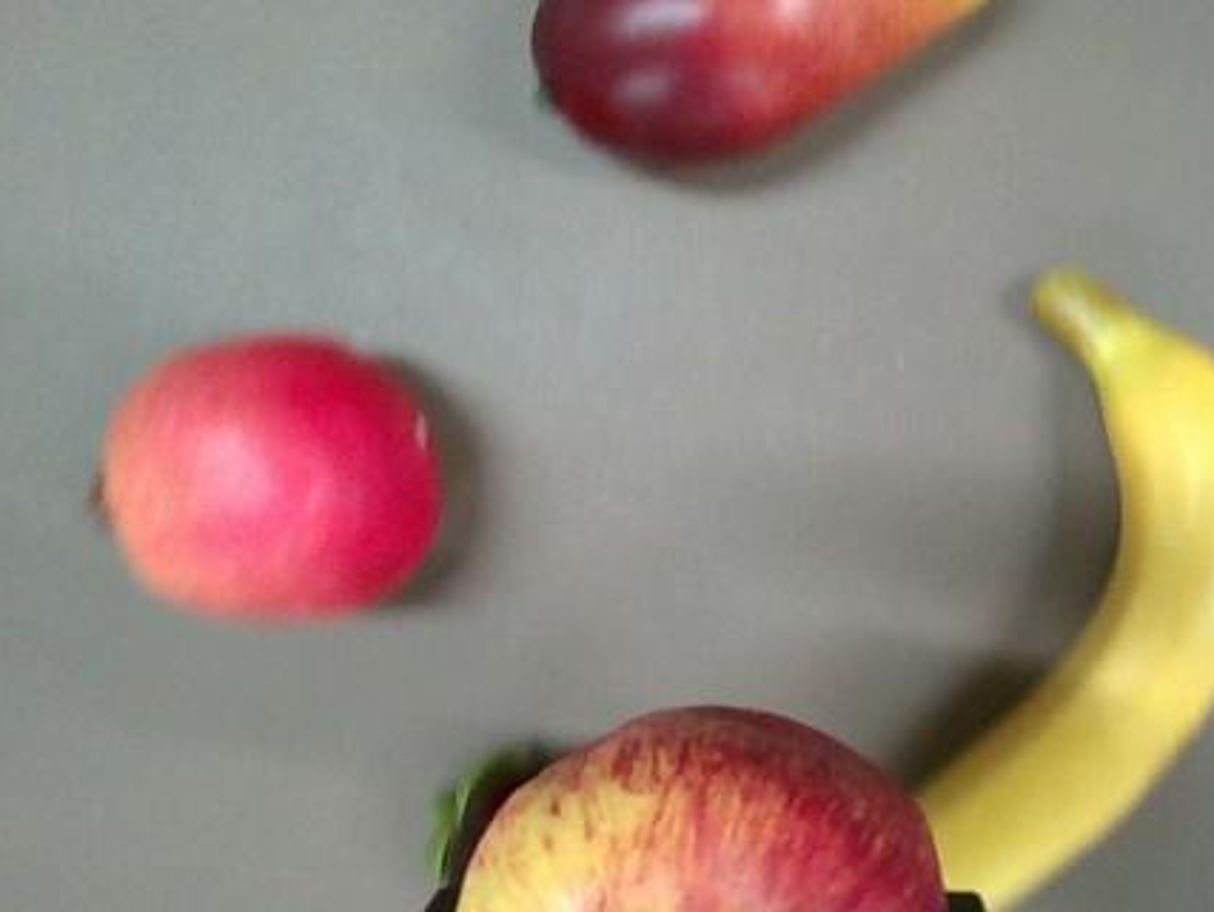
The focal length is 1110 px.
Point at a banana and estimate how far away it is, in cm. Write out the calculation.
Position in the image: (1041, 788)
Edge pixels: (1052, 877), (1176, 332)
Span in pixels = sqrt((1176 - 1052)^2 + (877 - 332)^2) = 559 px
True span: about 14.9 cm
Depth = focal length * true span / span in pixels = 1110 * 14.9 / 559 = 29.6 cm
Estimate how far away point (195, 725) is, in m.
0.333
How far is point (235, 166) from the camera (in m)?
0.312
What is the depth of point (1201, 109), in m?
0.303
